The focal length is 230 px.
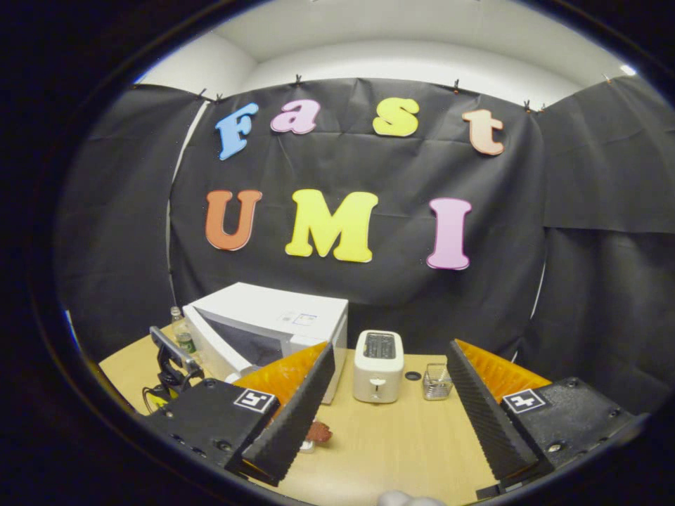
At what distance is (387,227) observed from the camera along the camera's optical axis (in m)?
0.845

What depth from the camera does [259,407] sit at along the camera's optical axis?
0.063m

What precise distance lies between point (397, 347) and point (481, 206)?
672 mm

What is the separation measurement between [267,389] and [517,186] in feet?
3.518

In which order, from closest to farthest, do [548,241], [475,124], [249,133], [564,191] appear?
[564,191] < [548,241] < [475,124] < [249,133]

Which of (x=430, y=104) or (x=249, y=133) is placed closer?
(x=430, y=104)

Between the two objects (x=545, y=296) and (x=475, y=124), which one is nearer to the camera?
(x=545, y=296)

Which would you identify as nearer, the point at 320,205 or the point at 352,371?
the point at 352,371

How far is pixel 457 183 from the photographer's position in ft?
2.518

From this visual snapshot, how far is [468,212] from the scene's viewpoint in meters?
0.751

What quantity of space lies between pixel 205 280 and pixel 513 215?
57.78 inches

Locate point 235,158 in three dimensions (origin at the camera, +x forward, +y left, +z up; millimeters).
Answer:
(934, 530, 515)

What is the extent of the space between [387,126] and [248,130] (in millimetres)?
681

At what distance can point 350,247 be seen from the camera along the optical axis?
88.1 cm

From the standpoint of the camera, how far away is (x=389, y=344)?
1.867 ft

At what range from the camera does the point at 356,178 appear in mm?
865

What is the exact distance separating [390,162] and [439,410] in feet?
3.247

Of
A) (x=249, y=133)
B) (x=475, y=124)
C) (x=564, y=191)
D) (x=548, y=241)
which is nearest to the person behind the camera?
(x=564, y=191)

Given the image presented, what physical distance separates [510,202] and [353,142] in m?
0.732

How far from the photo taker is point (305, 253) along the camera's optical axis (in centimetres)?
91.4

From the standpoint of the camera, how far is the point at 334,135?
861 millimetres

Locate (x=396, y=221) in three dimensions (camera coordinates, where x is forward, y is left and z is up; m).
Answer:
(0.837, -0.223, 0.142)

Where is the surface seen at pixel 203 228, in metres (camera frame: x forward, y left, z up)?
(0.984, 0.688, 0.142)
